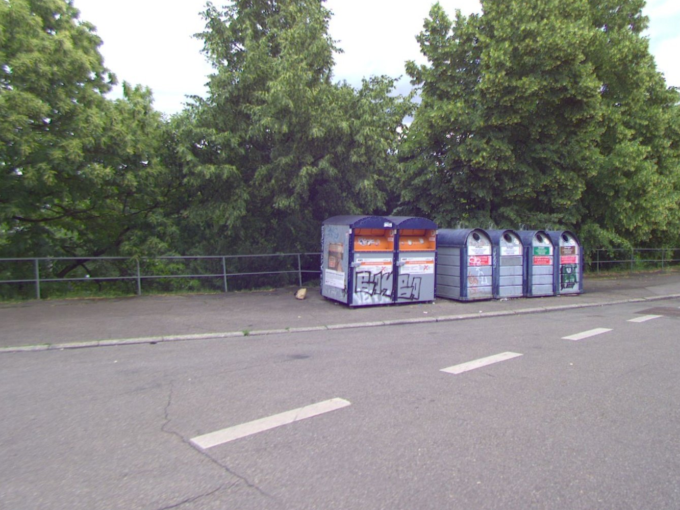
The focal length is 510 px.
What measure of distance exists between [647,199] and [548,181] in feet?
14.2

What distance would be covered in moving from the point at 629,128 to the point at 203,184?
15.6m

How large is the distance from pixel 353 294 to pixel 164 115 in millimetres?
7667

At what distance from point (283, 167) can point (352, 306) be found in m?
3.71

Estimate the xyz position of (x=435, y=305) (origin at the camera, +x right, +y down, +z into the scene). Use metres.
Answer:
(2.15, 1.08, 11.47)

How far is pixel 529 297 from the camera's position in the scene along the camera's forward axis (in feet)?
41.8

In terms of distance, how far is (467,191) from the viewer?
59.7 feet

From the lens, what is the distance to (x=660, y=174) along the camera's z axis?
1741 centimetres

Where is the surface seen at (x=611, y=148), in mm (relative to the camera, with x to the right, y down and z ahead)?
(10613, -4024, 19744)

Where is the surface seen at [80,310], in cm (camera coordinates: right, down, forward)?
(-511, 105, 997)

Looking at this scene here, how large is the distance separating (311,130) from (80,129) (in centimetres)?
471

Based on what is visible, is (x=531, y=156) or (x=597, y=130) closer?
(x=597, y=130)

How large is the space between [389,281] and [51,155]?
7085 mm

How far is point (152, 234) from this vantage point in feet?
40.2

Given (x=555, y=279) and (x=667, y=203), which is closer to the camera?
(x=555, y=279)

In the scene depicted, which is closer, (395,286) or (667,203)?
(395,286)

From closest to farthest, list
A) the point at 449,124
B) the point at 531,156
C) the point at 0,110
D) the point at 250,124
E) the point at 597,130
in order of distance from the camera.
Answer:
the point at 0,110 < the point at 250,124 < the point at 449,124 < the point at 597,130 < the point at 531,156

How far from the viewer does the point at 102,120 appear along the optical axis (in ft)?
33.6

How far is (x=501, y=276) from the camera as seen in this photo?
1241 cm

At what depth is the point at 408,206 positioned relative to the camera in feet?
60.3

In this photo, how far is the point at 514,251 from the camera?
41.3 feet

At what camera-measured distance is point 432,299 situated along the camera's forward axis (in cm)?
1168

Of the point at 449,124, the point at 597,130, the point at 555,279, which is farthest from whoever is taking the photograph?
the point at 597,130
